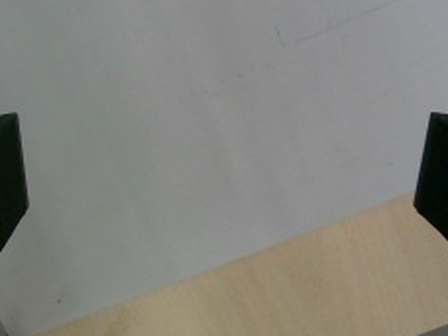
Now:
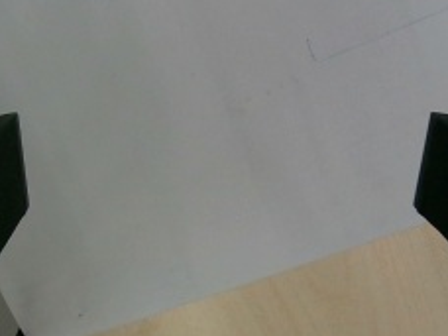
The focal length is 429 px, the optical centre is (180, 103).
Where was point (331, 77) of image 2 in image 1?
[297, 62]
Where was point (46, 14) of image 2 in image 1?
[30, 4]
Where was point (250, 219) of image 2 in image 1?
[226, 200]
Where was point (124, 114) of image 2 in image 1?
[104, 99]
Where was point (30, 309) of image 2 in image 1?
[9, 298]
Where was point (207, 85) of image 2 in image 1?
[182, 70]
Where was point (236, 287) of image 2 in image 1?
[214, 270]
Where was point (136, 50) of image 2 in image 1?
[116, 37]
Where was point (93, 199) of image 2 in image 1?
[73, 183]
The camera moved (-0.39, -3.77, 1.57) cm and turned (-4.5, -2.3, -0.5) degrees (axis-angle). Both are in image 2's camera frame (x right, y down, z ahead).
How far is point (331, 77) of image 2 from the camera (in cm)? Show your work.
Same point in image 1: (297, 62)
Lens distortion: small
Without the rotation = (297, 62) rotated by (4.5, 2.3, 0.5) degrees = (318, 28)
Parallax in y = 28 - 77 = -49 px
Pixels from centre = 28 - 103 = -75 px
Depth = (focal length · move down - pixels from centre · move ahead) / parallax = (429 · (-3.77) - (-75) · 1.57) / (-49) = (-1617.33 - (-117.75)) / (-49) = -1499.58 / (-49) = 30.6 cm
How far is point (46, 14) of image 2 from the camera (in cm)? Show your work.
Same point in image 1: (30, 4)
Lens distortion: small
Without the rotation = (30, 4) rotated by (4.5, 2.3, 0.5) degrees = (47, -32)
Parallax in y = -32 - 14 = -46 px
Pixels from centre = -32 - 103 = -135 px
Depth = (focal length · move down - pixels from centre · move ahead) / parallax = (429 · (-3.77) - (-135) · 1.57) / (-46) = (-1617.33 - (-211.95)) / (-46) = -1405.38 / (-46) = 30.6 cm
